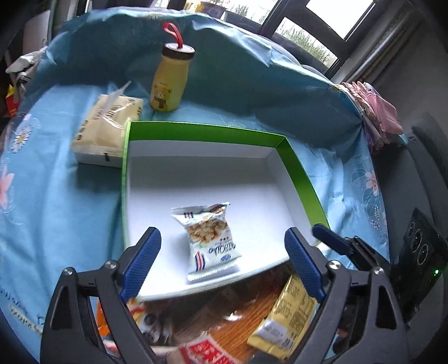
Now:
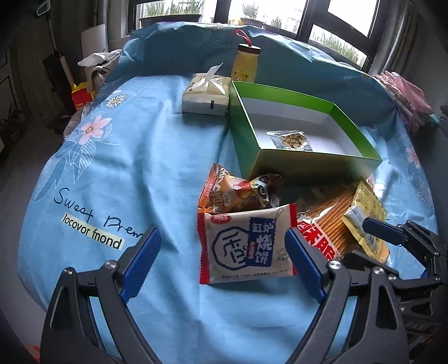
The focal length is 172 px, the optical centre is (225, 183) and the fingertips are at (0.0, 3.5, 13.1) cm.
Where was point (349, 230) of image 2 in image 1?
[256, 346]
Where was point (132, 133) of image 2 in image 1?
[29, 205]
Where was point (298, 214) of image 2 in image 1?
[198, 332]
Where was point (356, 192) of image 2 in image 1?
[279, 297]
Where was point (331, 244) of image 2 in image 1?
[232, 359]
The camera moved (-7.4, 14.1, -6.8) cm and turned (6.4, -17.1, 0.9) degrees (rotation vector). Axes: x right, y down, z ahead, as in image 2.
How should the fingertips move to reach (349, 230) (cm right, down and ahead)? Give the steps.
Same point in image 1: (256, 346)
Lens distortion: too large to triangulate
Depth by eye ≈ 15.6 cm
Right of the camera ≈ 14.5 cm
Down from the camera ≈ 5.5 cm
From the fingertips = (right, down, depth) - fingertips = (14.5, 5.5, 15.6) - (0.0, 3.5, 13.1) = (14.5, 2.0, 2.5) cm
Between the fingers? no
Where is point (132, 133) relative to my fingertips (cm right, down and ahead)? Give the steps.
Same point in image 1: (29, 205)
Lens distortion: too large to triangulate
Depth by eye ≈ 25.5 cm
Right of the camera ≈ -15.9 cm
Down from the camera ≈ -8.4 cm
From the fingertips = (right, down, depth) - fingertips = (-15.9, -8.4, 25.5) - (0.0, 3.5, 13.1) = (-15.9, -11.9, 12.4) cm
Between the fingers? no
